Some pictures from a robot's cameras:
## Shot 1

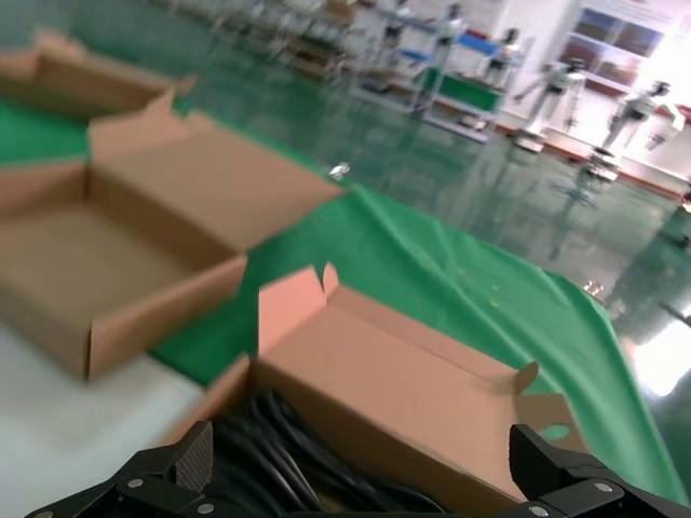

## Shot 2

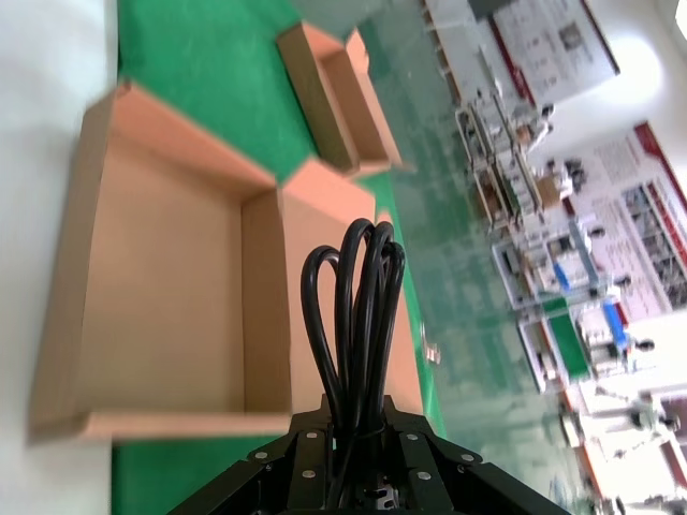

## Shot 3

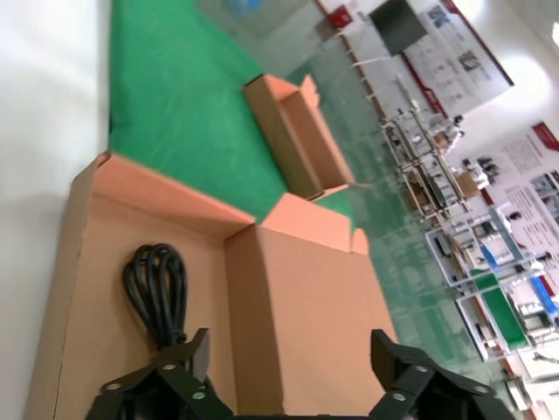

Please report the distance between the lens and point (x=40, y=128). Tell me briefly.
The distance between the lens and point (x=40, y=128) is 0.282m.

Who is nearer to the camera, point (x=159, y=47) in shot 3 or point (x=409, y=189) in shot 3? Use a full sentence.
When point (x=159, y=47) in shot 3 and point (x=409, y=189) in shot 3 are compared by distance to the camera, the closer is point (x=159, y=47) in shot 3.

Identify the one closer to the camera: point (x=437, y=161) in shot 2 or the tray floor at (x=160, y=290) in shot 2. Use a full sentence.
Of point (x=437, y=161) in shot 2 and the tray floor at (x=160, y=290) in shot 2, the shallower in depth is the tray floor at (x=160, y=290) in shot 2.

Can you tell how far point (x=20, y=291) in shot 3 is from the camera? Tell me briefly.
Point (x=20, y=291) in shot 3 lies at roughly 0.220m from the camera.

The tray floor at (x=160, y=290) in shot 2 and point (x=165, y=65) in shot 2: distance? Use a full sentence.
Between the tray floor at (x=160, y=290) in shot 2 and point (x=165, y=65) in shot 2, the distance is 0.245m.

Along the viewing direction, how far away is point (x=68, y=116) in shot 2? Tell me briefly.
Point (x=68, y=116) in shot 2 sits 0.320m from the camera.

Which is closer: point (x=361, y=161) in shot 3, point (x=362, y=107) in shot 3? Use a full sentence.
Of point (x=361, y=161) in shot 3 and point (x=362, y=107) in shot 3, the shallower in depth is point (x=361, y=161) in shot 3.

